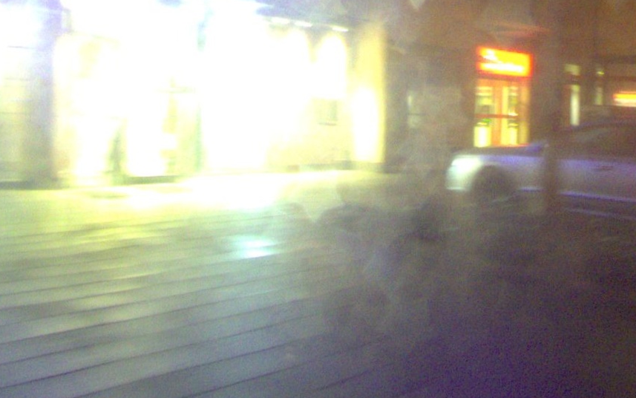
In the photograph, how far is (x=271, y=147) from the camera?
14.3m

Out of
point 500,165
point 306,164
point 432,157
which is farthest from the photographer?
point 432,157

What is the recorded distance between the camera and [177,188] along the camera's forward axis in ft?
34.9

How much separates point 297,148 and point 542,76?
33.6ft

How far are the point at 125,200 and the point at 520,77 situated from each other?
16.0 m

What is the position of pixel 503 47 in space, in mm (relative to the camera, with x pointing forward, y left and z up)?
(20112, -4897, 3907)

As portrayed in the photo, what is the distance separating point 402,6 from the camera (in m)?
15.4

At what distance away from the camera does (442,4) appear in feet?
54.1

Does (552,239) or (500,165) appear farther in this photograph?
(500,165)

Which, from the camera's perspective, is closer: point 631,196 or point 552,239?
point 552,239

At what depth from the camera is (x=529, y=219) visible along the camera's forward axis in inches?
302

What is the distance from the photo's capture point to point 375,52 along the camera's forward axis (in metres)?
15.3

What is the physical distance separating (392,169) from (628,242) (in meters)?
8.54

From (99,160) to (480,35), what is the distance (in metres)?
12.4

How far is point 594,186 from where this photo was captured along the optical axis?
9753 mm

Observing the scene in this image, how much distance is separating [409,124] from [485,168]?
325 inches

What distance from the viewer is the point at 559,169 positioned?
26.7 ft

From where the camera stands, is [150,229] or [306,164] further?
[306,164]

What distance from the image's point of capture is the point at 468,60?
57.3 feet

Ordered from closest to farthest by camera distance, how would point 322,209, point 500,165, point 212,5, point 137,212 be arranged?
1. point 137,212
2. point 322,209
3. point 500,165
4. point 212,5

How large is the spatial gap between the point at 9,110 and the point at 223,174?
381cm

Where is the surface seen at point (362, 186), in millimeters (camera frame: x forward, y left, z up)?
(12197, -696, 196)

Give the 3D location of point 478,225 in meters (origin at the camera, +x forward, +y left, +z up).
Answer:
(7.71, -1.58, -0.24)
